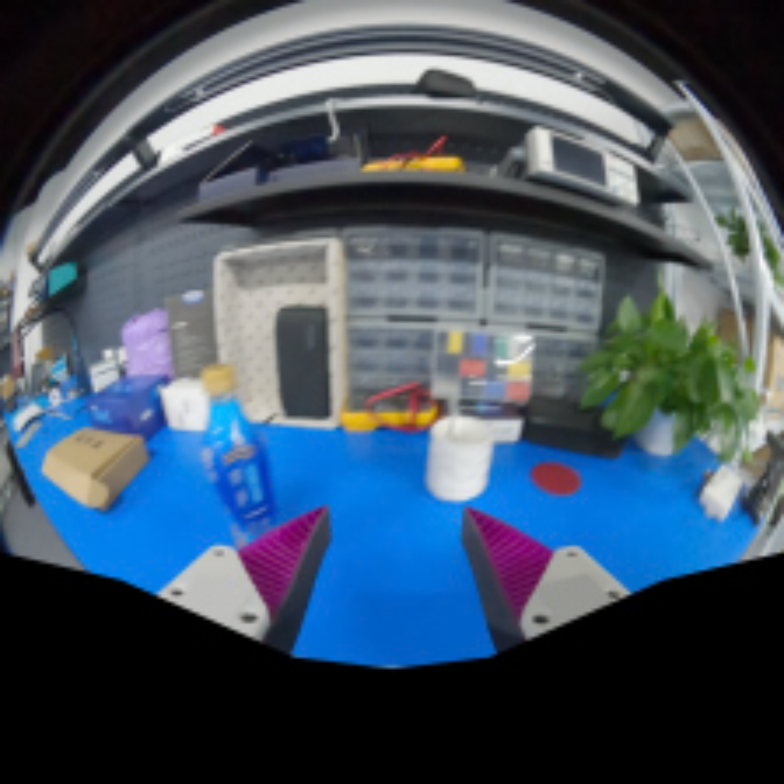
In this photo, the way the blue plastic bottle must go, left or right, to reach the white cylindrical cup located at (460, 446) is right.
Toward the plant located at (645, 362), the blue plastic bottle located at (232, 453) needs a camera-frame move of 592 millimetres right, 108 millimetres up and 145 millimetres forward.
